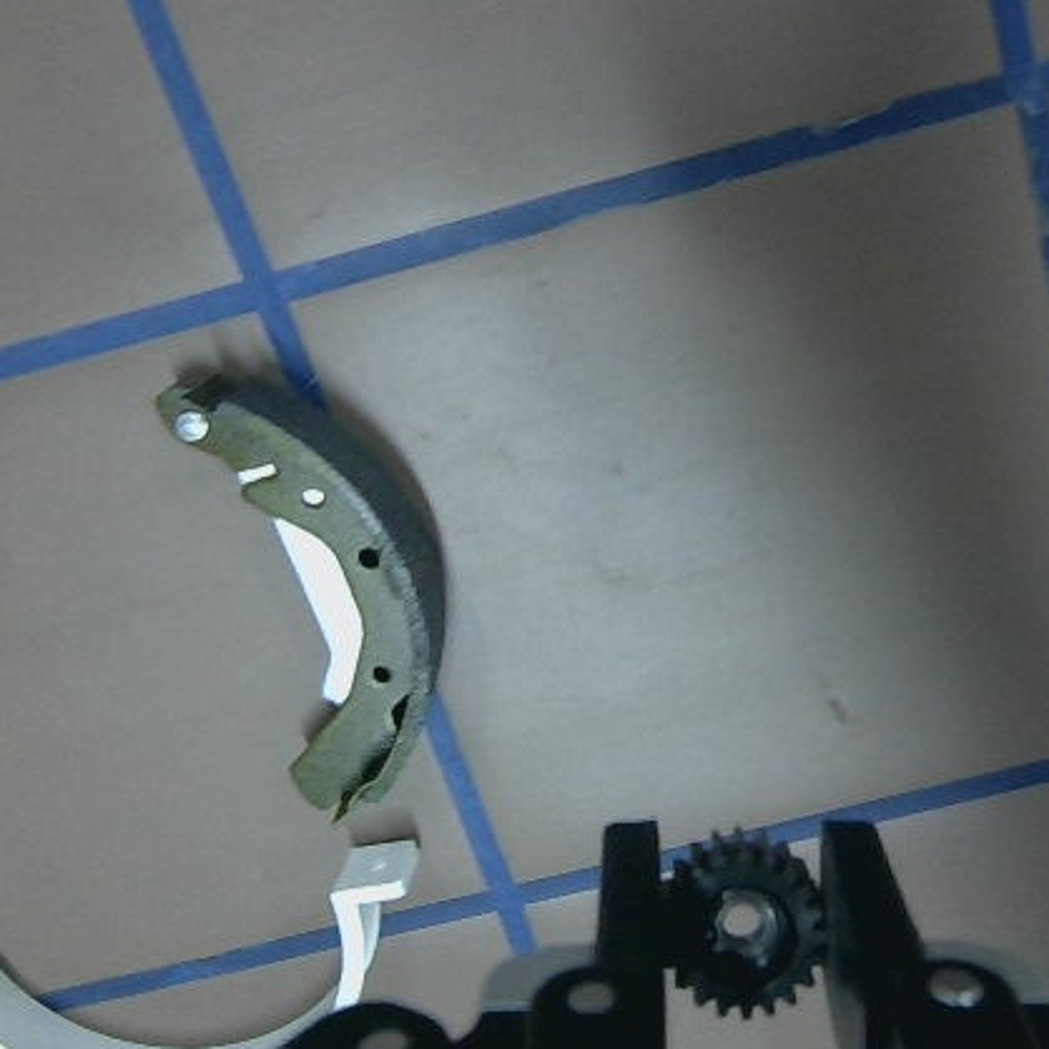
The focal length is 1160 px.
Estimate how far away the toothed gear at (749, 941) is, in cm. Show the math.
Real span ≈ 2.2 cm
Opposite edges: (742, 831), (754, 1009)
Span in the image = √((754 - 742)² + (1009 - 831)²) = 178 px
Depth = focal length · real span / span in the image = 1160 · 2.2 / 178 = 14.3 cm
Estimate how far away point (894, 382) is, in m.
0.375
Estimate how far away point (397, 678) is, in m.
0.390
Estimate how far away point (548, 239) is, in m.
0.360
